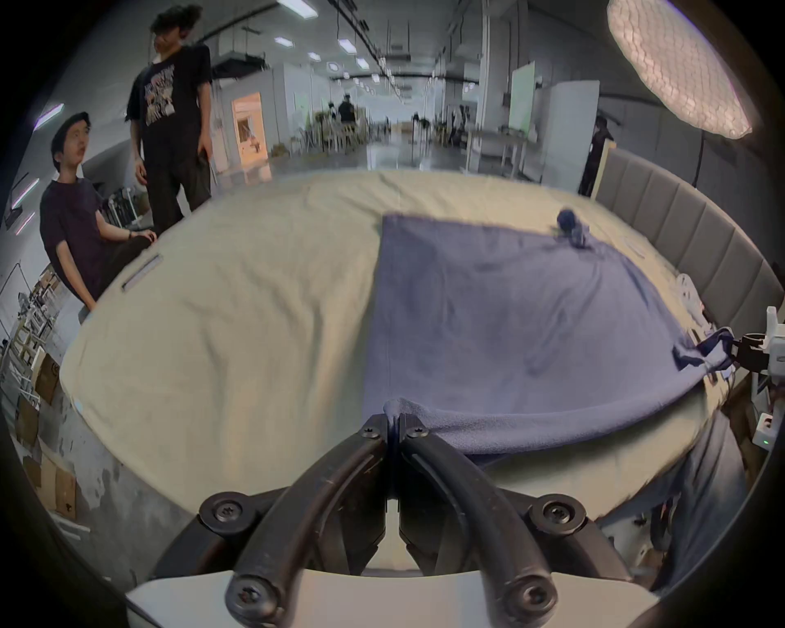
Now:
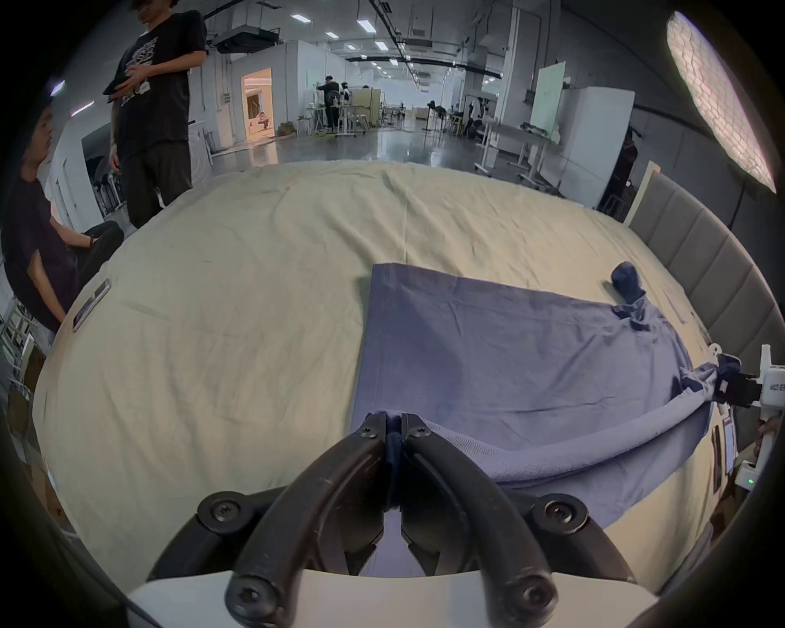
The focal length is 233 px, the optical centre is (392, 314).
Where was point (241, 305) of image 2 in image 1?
[306, 239]
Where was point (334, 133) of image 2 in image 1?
[325, 152]
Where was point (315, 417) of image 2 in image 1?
[365, 271]
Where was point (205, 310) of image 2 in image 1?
[279, 245]
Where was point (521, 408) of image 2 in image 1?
[481, 267]
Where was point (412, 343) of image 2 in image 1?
[414, 243]
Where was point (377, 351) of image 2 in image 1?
[395, 247]
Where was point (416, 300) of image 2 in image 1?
[414, 229]
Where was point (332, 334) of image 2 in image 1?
[369, 243]
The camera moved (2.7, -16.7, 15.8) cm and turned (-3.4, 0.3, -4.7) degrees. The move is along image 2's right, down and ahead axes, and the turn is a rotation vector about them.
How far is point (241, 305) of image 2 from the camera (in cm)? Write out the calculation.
Same point in image 1: (306, 239)
Lens distortion: too large to triangulate
Depth by eye ≈ 23.6 cm
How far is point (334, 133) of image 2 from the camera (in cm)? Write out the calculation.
Same point in image 1: (325, 152)
Lens distortion: too large to triangulate
Depth by eye ≈ 402.2 cm
